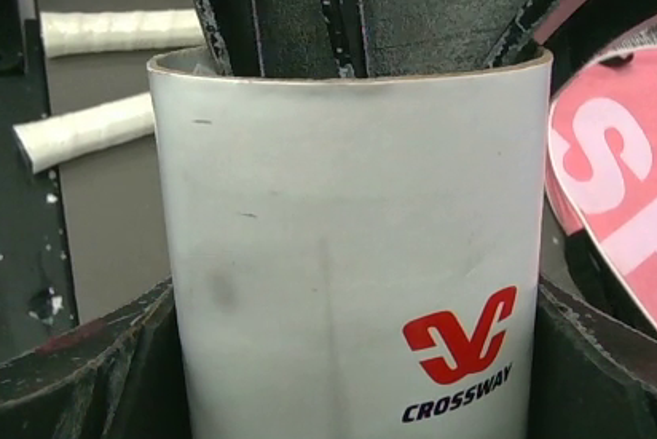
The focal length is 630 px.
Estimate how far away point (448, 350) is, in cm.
8.6
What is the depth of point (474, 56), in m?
0.101
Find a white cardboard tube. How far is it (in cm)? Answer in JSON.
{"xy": [354, 219], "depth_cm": 7.7}
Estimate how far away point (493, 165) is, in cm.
8.3
